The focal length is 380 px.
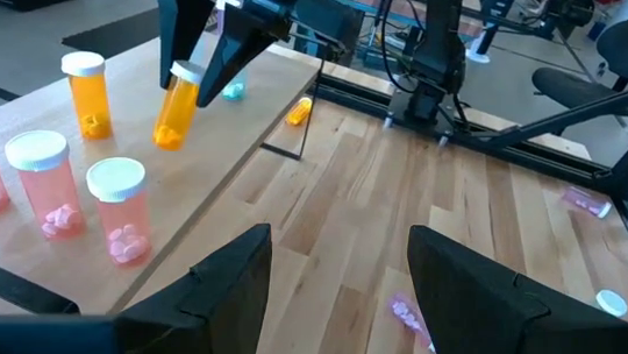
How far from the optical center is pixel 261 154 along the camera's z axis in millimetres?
566

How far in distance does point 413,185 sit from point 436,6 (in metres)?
0.28

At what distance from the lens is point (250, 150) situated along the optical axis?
0.33 m

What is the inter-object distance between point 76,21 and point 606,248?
3150 millimetres

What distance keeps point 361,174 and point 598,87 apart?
6.712 ft

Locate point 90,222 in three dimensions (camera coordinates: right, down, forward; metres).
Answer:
(-0.141, 0.029, 0.235)

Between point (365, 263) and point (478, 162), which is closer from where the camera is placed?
point (365, 263)

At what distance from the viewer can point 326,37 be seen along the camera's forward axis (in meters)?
0.25

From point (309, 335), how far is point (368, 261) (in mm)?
121

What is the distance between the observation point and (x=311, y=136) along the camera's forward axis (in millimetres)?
628

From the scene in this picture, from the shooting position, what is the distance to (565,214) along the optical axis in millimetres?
594

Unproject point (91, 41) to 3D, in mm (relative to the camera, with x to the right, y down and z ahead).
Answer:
(-1450, -883, 2426)

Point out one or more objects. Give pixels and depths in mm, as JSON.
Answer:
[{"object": "orange medicine bottle", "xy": [178, 111], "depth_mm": 275}]

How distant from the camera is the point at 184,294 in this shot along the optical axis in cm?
6.5

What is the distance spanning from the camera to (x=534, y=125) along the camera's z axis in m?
0.65

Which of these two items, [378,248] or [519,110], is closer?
[378,248]

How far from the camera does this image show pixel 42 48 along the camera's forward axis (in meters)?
2.24

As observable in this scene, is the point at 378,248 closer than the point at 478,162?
Yes
